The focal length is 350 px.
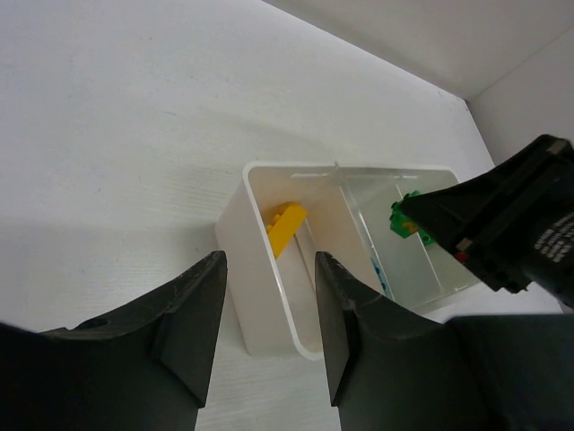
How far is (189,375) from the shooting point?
0.093 meters

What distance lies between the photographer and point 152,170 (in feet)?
1.033

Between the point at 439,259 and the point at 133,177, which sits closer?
the point at 133,177

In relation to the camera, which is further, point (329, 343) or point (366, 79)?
point (366, 79)

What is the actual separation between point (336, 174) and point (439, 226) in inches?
3.95

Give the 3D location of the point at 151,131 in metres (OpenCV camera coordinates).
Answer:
(-0.131, -0.084, 0.331)

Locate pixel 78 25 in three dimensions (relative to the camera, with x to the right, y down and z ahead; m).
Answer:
(-0.206, -0.190, 0.339)

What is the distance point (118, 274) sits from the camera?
26.2 cm

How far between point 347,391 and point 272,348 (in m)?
0.173

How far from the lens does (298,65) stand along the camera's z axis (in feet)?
1.678

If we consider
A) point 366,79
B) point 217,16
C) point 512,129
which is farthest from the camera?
point 512,129

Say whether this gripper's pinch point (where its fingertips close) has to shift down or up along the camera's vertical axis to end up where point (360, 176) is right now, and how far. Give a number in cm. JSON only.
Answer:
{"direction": "up", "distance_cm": 5.9}

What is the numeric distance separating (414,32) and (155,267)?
2.163 feet

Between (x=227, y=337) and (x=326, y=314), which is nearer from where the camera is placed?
(x=326, y=314)

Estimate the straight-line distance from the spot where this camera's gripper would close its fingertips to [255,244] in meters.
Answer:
0.097

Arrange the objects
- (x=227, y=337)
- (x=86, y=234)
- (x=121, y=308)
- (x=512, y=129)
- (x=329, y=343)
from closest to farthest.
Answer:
(x=121, y=308)
(x=329, y=343)
(x=86, y=234)
(x=227, y=337)
(x=512, y=129)

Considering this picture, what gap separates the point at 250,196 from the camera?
24.3 cm

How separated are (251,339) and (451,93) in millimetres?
811

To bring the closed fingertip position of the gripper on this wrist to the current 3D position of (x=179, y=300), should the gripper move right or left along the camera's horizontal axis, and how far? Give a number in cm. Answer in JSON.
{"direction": "left", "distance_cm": 2.2}

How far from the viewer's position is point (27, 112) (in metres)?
0.278

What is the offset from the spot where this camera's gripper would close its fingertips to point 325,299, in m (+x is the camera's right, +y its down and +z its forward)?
(0.018, 0.010, -0.032)

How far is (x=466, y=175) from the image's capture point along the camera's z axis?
65.6 centimetres

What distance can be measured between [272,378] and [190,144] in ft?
0.758

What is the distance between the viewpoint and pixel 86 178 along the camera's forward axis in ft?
0.919

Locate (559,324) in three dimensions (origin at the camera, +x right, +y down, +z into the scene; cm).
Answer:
(2.7, 1.0, 3.4)

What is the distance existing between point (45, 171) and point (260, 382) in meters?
0.236

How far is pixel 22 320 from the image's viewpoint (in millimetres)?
221
